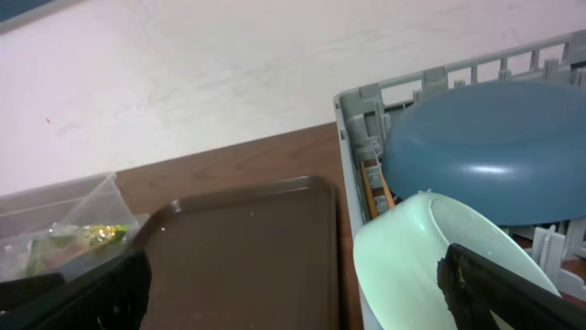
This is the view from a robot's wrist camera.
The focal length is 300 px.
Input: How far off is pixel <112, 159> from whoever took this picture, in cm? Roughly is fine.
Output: about 73 cm
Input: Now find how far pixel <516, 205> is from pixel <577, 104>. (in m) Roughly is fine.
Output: about 0.11 m
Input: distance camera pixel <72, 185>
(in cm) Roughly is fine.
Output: about 47 cm
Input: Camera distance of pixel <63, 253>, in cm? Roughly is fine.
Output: about 36 cm
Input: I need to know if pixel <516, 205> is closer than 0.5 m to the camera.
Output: yes
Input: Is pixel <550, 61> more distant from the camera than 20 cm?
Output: yes
